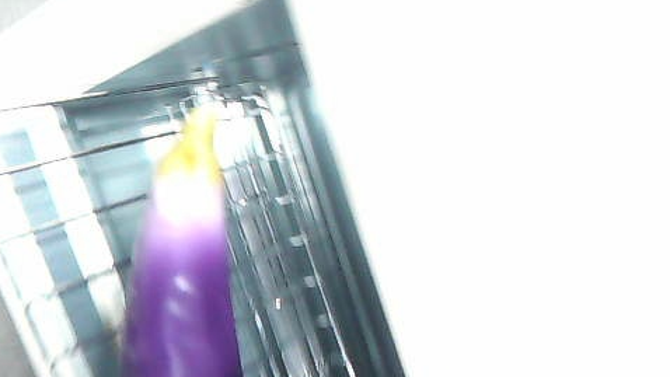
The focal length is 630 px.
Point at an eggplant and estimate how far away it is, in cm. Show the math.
Pixel: (181, 348)
Opposite edges: (123, 359), (237, 346)
Size in pixels = √((237 - 123)² + (359 - 346)²) = 115 px
True size ≈ 2.4 cm
Depth = focal length × true size / size in pixels = 630 × 2.4 / 115 = 13.1 cm
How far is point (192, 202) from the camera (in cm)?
14.2
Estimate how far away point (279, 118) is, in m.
0.362
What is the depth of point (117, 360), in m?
0.289
